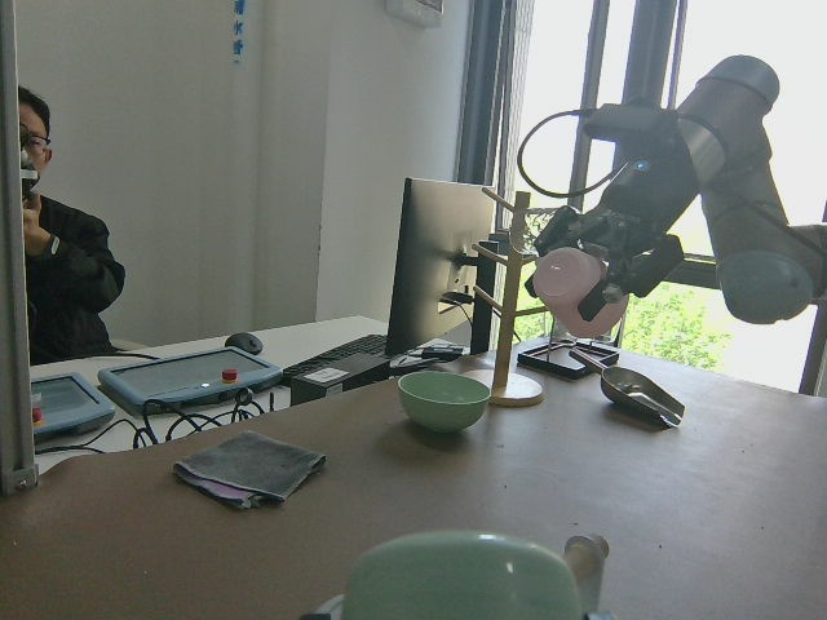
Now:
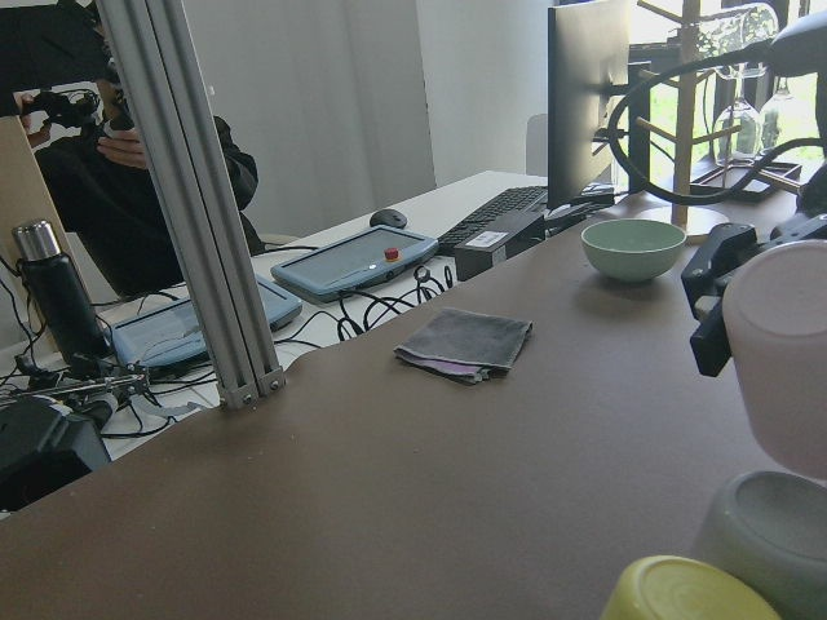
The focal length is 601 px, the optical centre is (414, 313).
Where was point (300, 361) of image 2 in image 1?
[65, 464]
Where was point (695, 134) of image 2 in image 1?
[518, 308]
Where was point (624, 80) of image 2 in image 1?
[476, 254]
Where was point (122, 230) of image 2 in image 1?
out of view
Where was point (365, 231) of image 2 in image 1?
[213, 350]
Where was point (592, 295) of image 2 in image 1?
[397, 438]
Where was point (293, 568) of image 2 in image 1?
out of view
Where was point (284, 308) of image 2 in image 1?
[92, 412]
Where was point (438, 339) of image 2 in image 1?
[224, 459]
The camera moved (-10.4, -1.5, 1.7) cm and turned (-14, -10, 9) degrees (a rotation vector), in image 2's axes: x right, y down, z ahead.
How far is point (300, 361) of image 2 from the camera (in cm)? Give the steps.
In image 1: (65, 464)
Lens distortion: small
Without the rotation = (65, 464) rotated by (14, 10, -9) degrees = (217, 348)
Disparity in x = 217 - 300 = -83 px
Pixels from centre = 217 - 414 = -197 px
Depth = (focal length * move right - pixels from centre * move ahead) / disparity = (601 * (-10.4) - (-197) * 1.7) / (-83) = (-6250.4 - (-334.9)) / (-83) = -5915.5 / (-83) = 71.3 cm
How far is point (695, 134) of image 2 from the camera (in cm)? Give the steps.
In image 1: (518, 308)
Lens distortion: small
Without the rotation = (518, 308) rotated by (14, 10, -9) degrees = (622, 127)
Disparity in x = 622 - 695 = -73 px
Pixels from centre = 622 - 414 = 208 px
Depth = (focal length * move right - pixels from centre * move ahead) / disparity = (601 * (-10.4) - 208 * 1.7) / (-73) = (-6250.4 - 353.6) / (-73) = -6604 / (-73) = 90.5 cm
